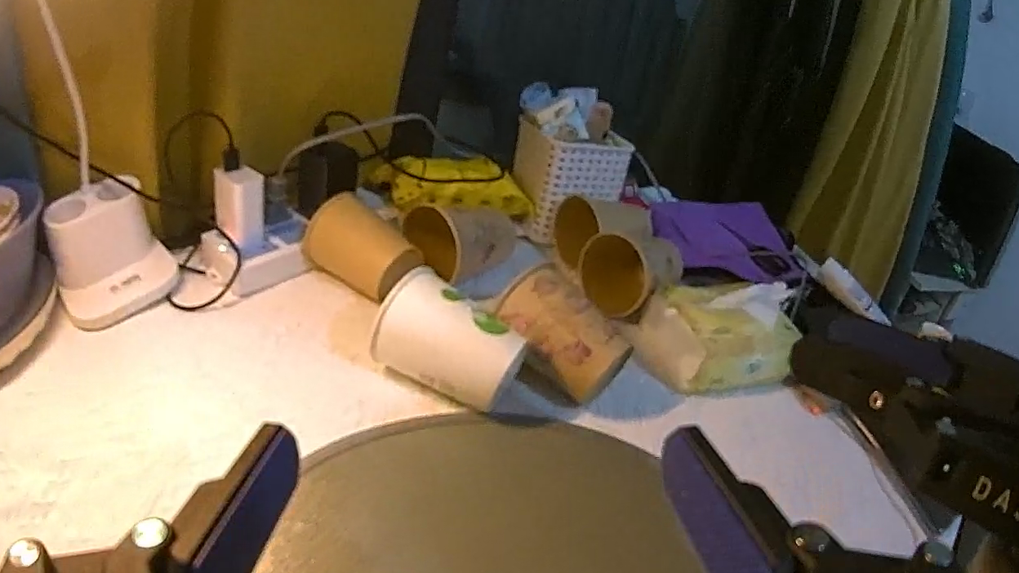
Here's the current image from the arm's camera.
From the camera's angle, does the brown printed cup head right if it's pushed at the lit desk lamp? -> no
A lid slides in horizontally and hides the brown printed cup only after hiding the lit desk lamp. From which side of the image does it enter: right or left? -> left
